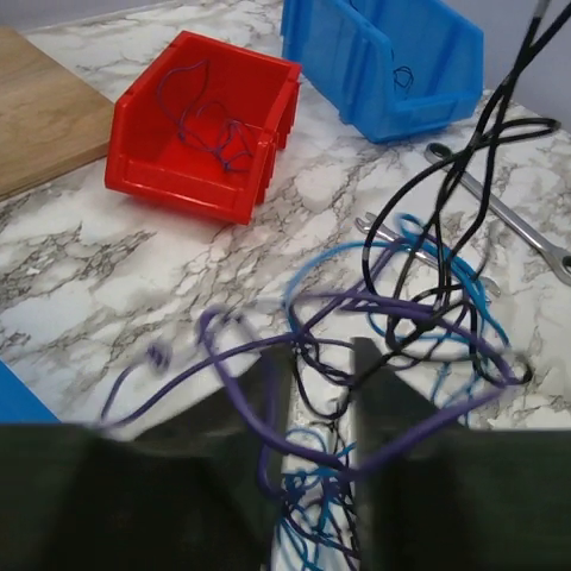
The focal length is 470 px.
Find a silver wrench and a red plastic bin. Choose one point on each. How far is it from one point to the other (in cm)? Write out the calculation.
Silver wrench: pixel (364, 223), depth: about 44.5 cm
Red plastic bin: pixel (204, 121), depth: about 48.2 cm
Difference in the image plane: about 19.9 cm
Depth difference = 48.2 - 44.5 = 3.7 cm
Straight-line distance = sqrt(difference in the image plane^2 + depth difference^2) = sqrt(19.9^2 + 3.7^2) = 20.2 cm
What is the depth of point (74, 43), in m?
0.525
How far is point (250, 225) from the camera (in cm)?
41.5
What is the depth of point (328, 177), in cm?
47.9
